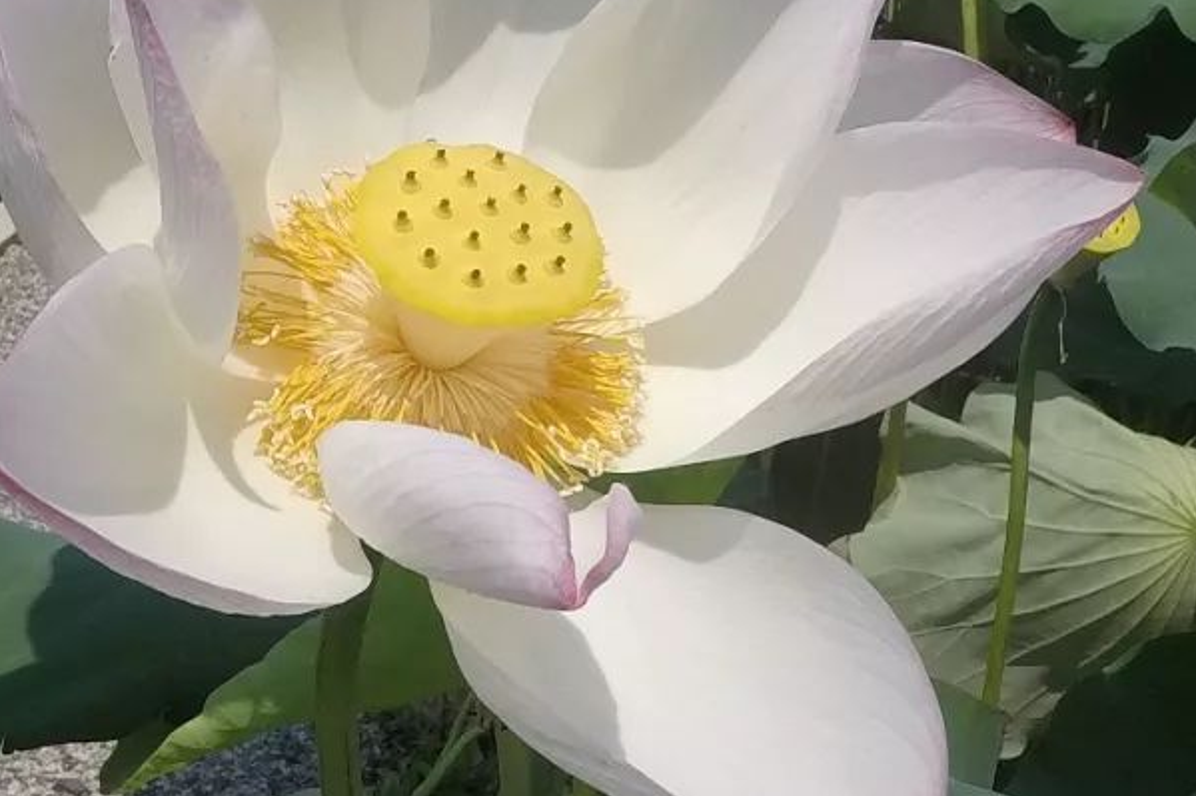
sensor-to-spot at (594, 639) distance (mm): 395
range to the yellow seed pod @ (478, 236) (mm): 427
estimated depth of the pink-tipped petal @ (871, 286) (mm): 418
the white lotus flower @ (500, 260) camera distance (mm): 425
